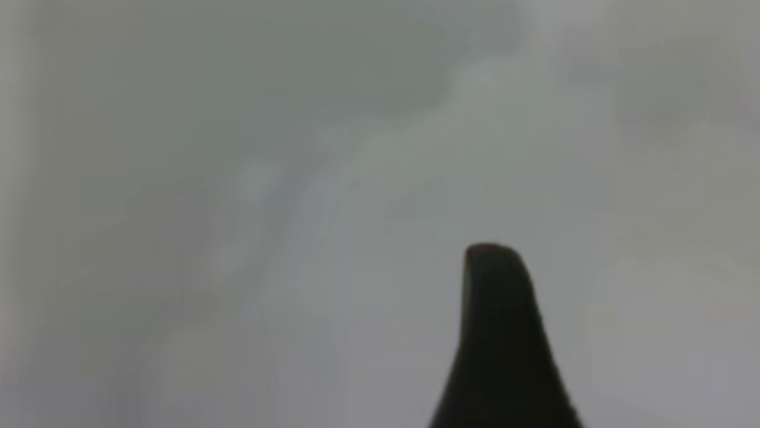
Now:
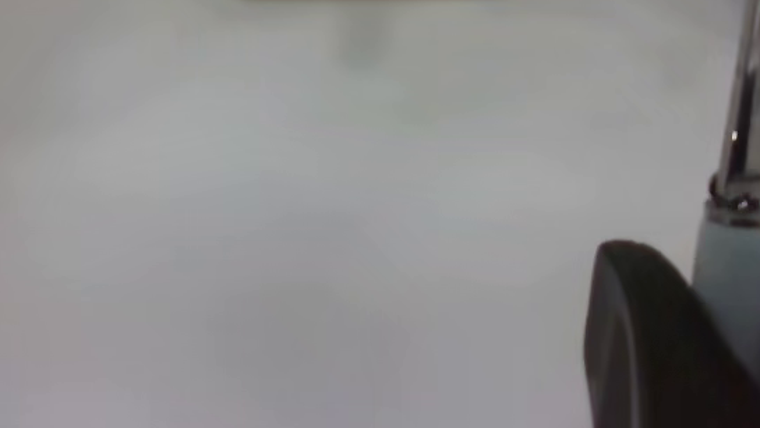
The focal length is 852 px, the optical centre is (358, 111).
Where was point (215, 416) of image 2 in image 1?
[547, 279]
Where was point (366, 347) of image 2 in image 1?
[680, 207]
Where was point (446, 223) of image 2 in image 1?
[750, 72]
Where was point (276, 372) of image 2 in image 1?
[601, 232]
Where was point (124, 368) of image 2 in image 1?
[473, 222]
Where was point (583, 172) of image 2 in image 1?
out of view
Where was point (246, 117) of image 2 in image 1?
out of view
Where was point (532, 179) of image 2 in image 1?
out of view
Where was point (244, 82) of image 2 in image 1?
out of view
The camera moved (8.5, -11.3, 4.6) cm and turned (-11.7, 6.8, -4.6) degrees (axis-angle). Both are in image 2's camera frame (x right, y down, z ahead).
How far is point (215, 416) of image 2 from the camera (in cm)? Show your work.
In image 1: (547, 279)
Lens distortion: small
Corrected for the turn = (547, 279) rotated by (11.7, -6.8, 4.6) degrees = (434, 111)
Disparity in y = 111 − 416 = -305 px
Pixels from centre = 111 − 111 = 0 px
Depth = (focal length × move down − pixels from centre × move ahead) / disparity = (852 × (-11.3) − 0 × 4.6) / (-305) = (-9627.6 − 0) / (-305) = -9627.6 / (-305) = 31.6 cm
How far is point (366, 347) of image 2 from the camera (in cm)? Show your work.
In image 1: (680, 207)
Lens distortion: small
Corrected for the turn = (680, 207) rotated by (11.7, -6.8, 4.6) degrees = (566, 53)
Disparity in y = 53 − 347 = -294 px
Pixels from centre = 53 − 111 = -58 px
Depth = (focal length × move down − pixels from centre × move ahead) / disparity = (852 × (-11.3) − (-58) × 4.6) / (-294) = (-9627.6 − (-266.8)) / (-294) = -9360.8 / (-294) = 31.8 cm
